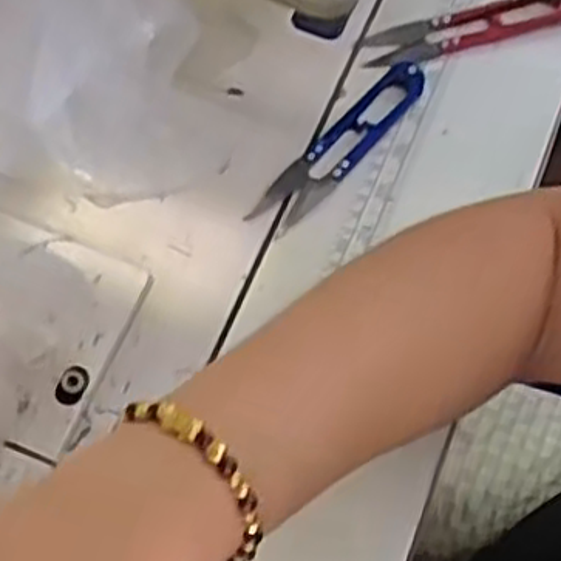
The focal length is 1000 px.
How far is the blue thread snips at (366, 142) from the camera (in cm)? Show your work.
Edge pixels: (248, 221), (409, 62)
Real span ≈ 11.3 cm
Span in pixels = √((409 − 248)² + (221 − 62)²) = 226 px
Distance from the camera = focal length × real span / span in pixels = 1000 × 11.3 / 226 = 50.0 cm
